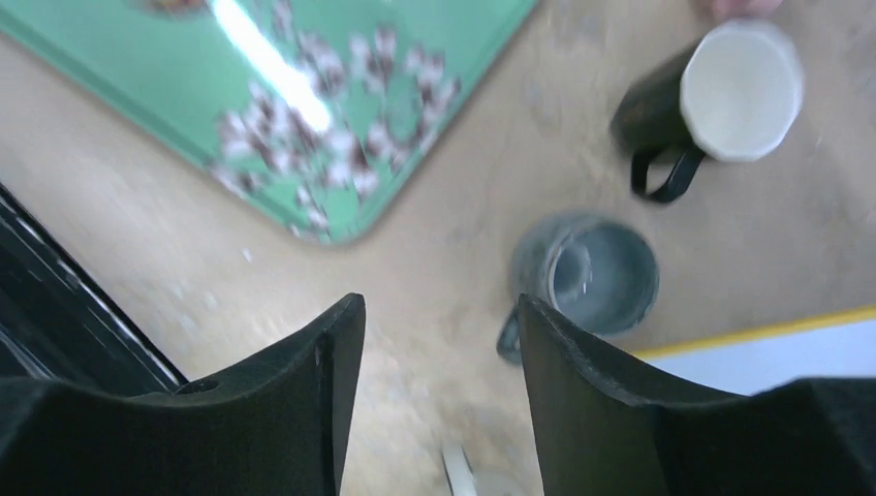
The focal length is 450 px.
How far do I shift left or right to line up with the green floral tray seen at (302,93) (centimetres)?
Answer: left 10.8 centimetres
What is the fingertip distance to the mug seen at (713,107) (centimetres)?
Answer: roughly 23.5 centimetres
How far to go forward till I'm level with the green floral tray seen at (302,93) (centimetres)?
Answer: roughly 22.6 centimetres
